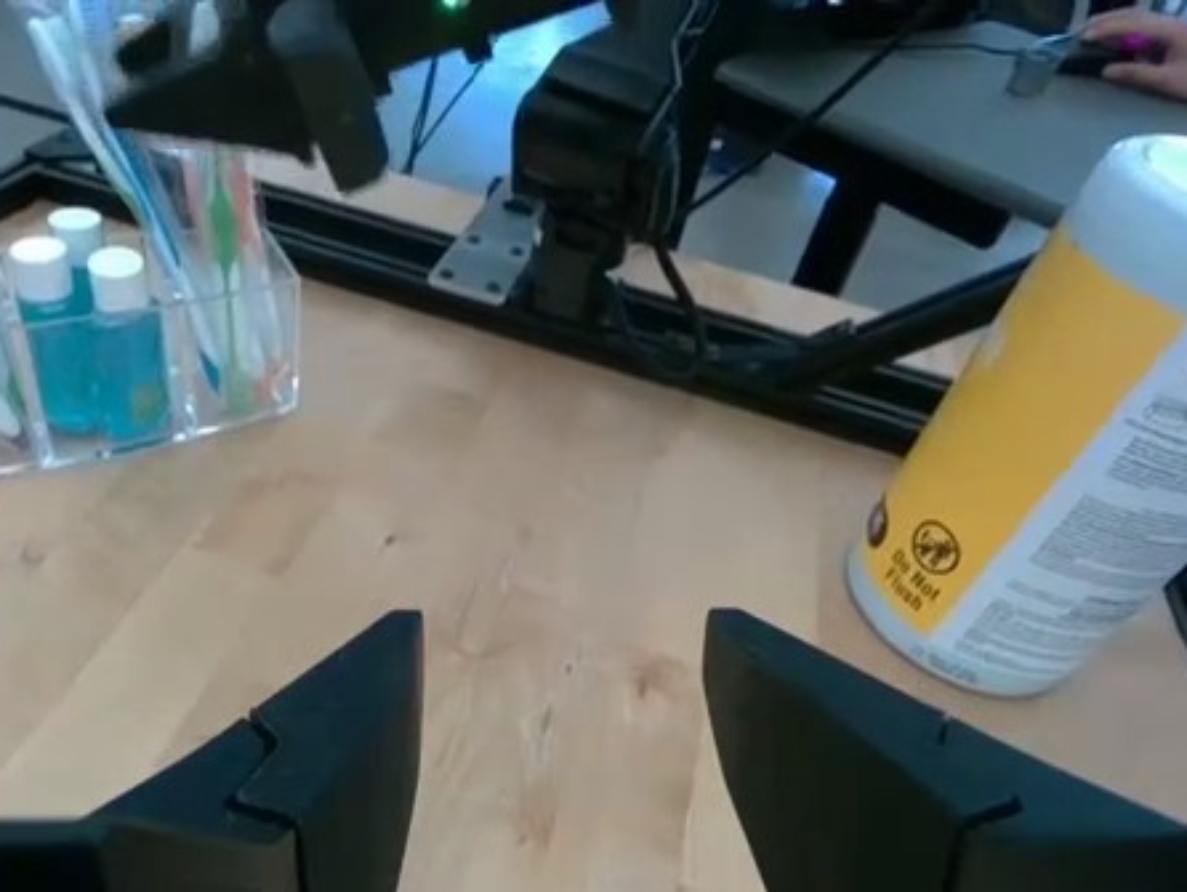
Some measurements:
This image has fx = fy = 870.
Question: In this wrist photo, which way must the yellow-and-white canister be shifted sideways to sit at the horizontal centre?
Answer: Left

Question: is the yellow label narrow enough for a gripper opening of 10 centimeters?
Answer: Yes

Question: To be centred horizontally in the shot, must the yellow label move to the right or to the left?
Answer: Left

